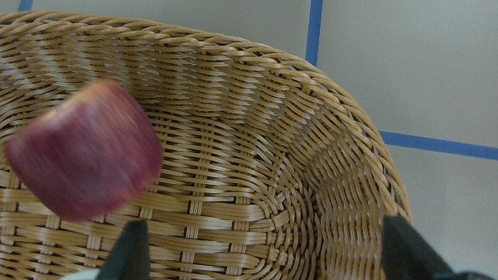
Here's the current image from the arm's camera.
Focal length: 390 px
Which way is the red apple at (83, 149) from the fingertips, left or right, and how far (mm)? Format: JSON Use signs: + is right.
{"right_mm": -98}

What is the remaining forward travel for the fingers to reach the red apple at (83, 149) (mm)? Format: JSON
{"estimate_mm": 60}

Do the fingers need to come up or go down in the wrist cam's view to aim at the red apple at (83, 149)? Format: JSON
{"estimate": "up"}

